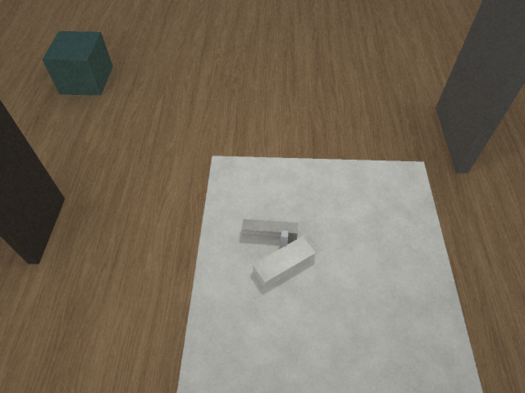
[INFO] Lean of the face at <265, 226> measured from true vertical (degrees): 89
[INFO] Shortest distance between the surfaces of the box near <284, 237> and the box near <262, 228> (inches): 0.3
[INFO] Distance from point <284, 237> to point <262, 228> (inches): 2.8
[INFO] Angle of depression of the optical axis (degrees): 54
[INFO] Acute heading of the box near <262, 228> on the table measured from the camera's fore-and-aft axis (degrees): 85
